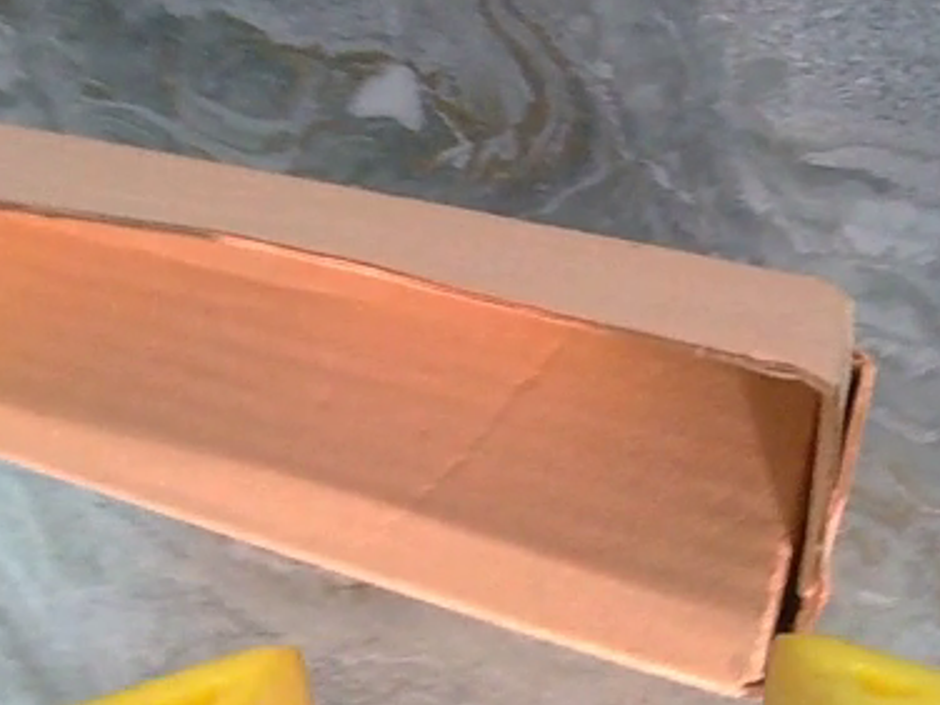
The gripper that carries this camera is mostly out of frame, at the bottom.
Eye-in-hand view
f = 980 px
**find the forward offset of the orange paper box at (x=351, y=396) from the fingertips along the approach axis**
0.044 m

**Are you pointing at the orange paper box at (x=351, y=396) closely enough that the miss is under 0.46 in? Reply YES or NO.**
NO

